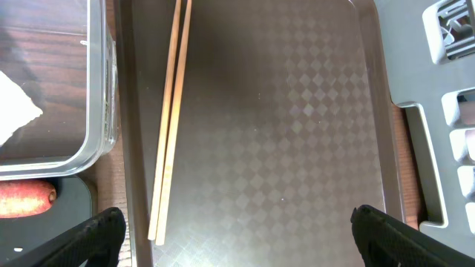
> To blur out the white tissue at (20, 111) for privacy, which half of the image can stay sharp, left or right?
Right
> To move the carrot at (27, 195) closer to the middle of the picture, which way would it have to go, right or left?
Right
> Measuring the gap starting at the gripper and ending at the white tissue at (20, 111), which direction would the ruler point, from the camera's view, right or left?
Left
> Nudging the carrot at (27, 195) so it sits further from the image's vertical centre line means moving it which way, left or right?
Left
> To drag a selection box from the center of the white tissue at (20, 111) to the center of the carrot at (27, 195) in top-origin pixel coordinates, would the y displacement be negative or positive?
Positive
> Reading the photo row by row from the bottom, which of the white tissue at (20, 111) or the carrot at (27, 195) would you reach first?
The carrot
